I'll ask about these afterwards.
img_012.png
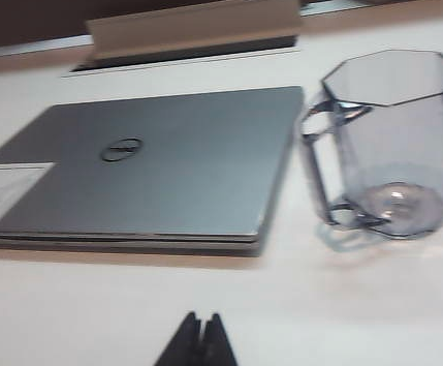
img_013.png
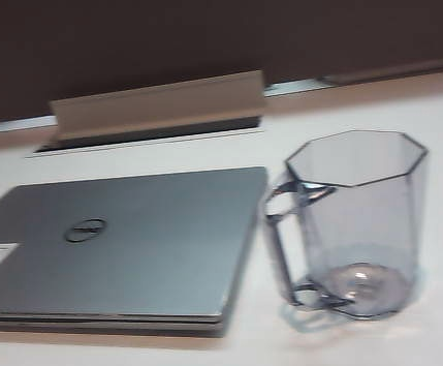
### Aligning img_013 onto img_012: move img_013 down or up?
Up.

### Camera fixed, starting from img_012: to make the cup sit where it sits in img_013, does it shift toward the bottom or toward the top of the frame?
Toward the bottom.

